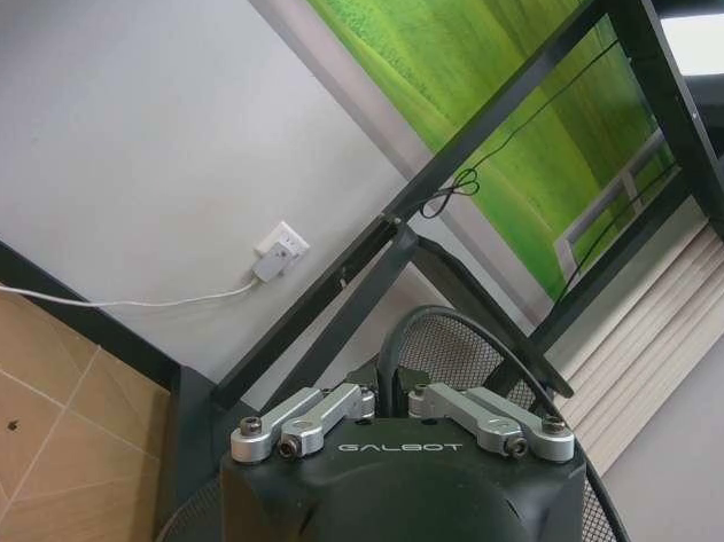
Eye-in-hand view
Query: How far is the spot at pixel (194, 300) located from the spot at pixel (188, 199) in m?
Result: 0.207 m
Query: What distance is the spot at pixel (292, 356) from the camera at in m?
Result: 1.031 m
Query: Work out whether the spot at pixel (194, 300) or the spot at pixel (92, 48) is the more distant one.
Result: The spot at pixel (194, 300)
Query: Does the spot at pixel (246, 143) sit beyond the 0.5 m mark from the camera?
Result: Yes
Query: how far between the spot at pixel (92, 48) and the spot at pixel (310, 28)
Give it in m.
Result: 0.387 m
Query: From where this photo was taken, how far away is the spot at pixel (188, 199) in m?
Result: 0.885 m
